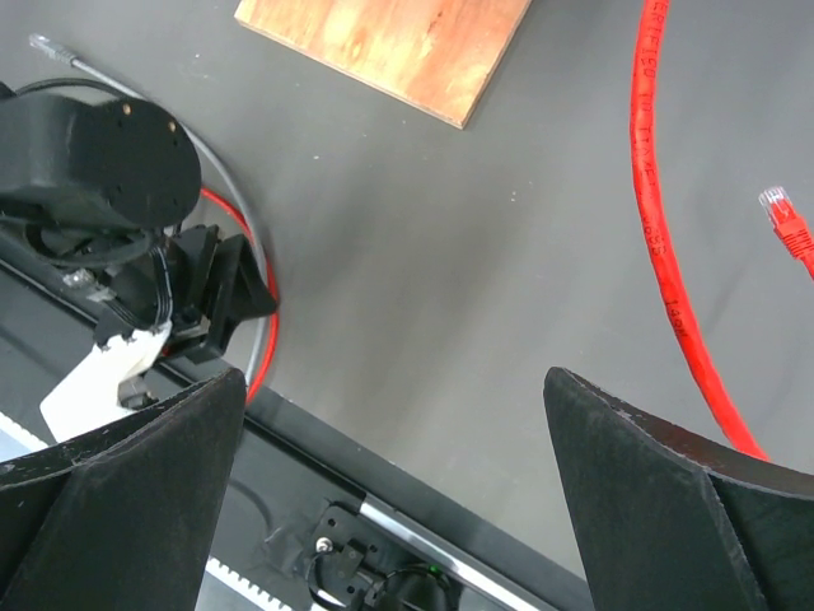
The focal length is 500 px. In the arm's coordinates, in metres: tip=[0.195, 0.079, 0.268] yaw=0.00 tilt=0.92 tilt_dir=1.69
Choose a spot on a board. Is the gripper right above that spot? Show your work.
Board: at (430, 54)
Spot straight below the gripper: (444, 347)
Gap right in the picture ~ -0.012 m
Gap up in the picture ~ 0.237 m
Picture right, in the arm's axes = (cos(yaw), sin(yaw)) = (cos(0.00), sin(0.00)) = (1.000, 0.000)
Picture up, in the arm's axes = (-sin(yaw), cos(yaw)) = (0.000, 1.000)
Move = gap right * picture right + gap up * picture up = -0.012 * (1.000, 0.000) + 0.237 * (0.000, 1.000) = (-0.012, 0.237) m
Target = tip + move = (0.195, 0.079) + (-0.012, 0.237) = (0.183, 0.316) m
Distance to move = sqrt((-0.012)**2 + 0.237**2) = 0.237 m
Lined up (within 0.02 m)? 0.237 >= 0.02, so no
